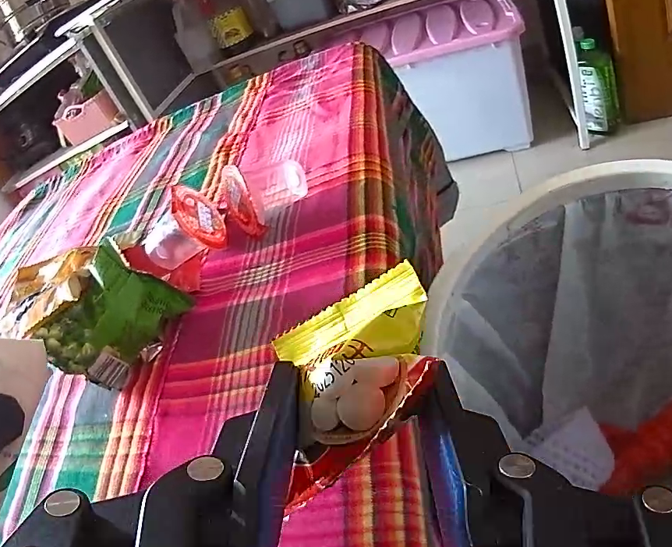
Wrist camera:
What's the camera's distance to the surface at (312, 278)? Answer: The image puts the surface at (312, 278) at a depth of 237 millimetres.
distance from camera to the surface at (261, 211)? Answer: From where the picture was taken, the surface at (261, 211) is about 300 millimetres away.
Next: the surface at (69, 497) or the surface at (33, 130), which is closer to the camera? Answer: The surface at (69, 497) and the surface at (33, 130) differ in depth, and the closer of them is the surface at (69, 497).
How far is it from the surface at (261, 211) over to the surface at (500, 308)? Answer: The surface at (261, 211) and the surface at (500, 308) sit about 161 millimetres from each other.
